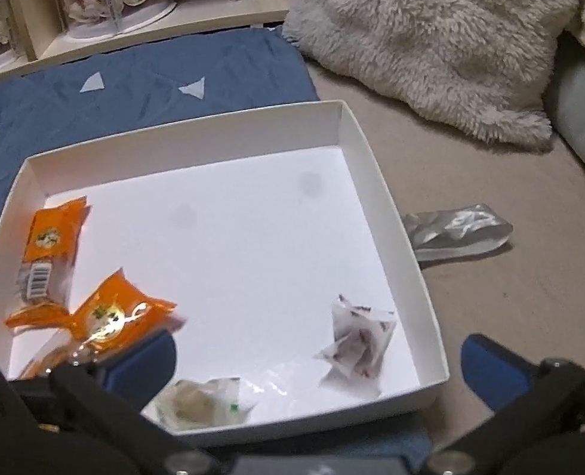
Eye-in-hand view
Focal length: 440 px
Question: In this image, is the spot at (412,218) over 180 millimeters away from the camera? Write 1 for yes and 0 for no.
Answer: 1

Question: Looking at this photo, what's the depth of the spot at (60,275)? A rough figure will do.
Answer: 32 centimeters

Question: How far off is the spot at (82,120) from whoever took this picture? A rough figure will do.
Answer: 47 centimeters

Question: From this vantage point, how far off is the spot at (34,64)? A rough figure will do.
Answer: 56 centimeters

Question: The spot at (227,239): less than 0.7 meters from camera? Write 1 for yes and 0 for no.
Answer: 1

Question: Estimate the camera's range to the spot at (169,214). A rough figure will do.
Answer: 38 centimeters

